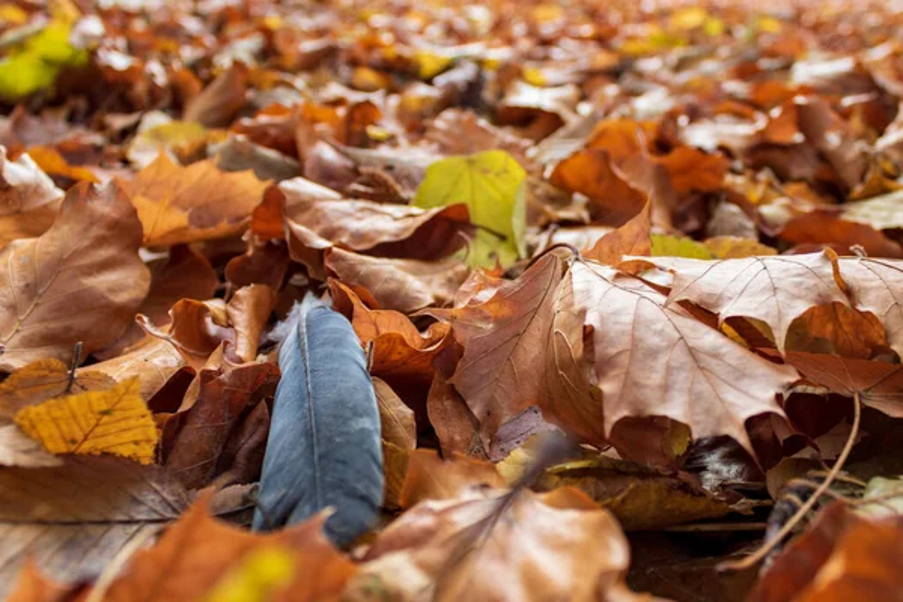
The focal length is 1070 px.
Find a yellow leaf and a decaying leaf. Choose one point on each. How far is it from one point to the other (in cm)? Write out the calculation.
Yellow leaf: at (95, 423), depth ~ 48.5 cm
Decaying leaf: at (193, 200), depth ~ 76.6 cm
Gap across the image ~ 12.9 cm
Depth gap = 76.6 - 48.5 = 28.1 cm
Total distance = sqrt(gap across the image**2 + depth gap**2) = sqrt(12.9**2 + 28.1**2) = 30.9 cm
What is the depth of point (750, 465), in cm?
54.7
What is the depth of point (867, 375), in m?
0.543
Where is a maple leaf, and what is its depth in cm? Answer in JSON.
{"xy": [679, 358], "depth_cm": 51.1}
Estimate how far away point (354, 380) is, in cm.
51.0
